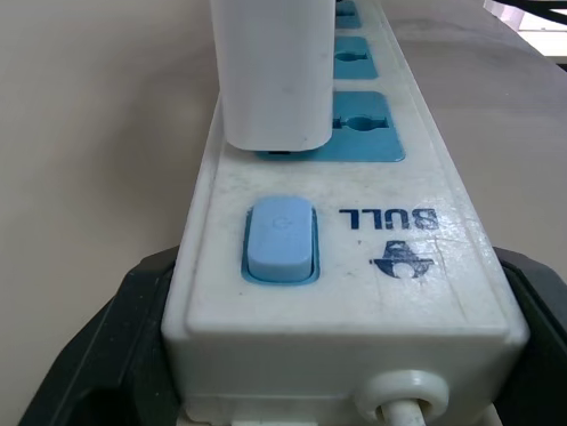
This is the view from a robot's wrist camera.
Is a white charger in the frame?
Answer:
yes
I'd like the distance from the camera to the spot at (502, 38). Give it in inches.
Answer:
9.5 in
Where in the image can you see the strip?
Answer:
(373, 279)
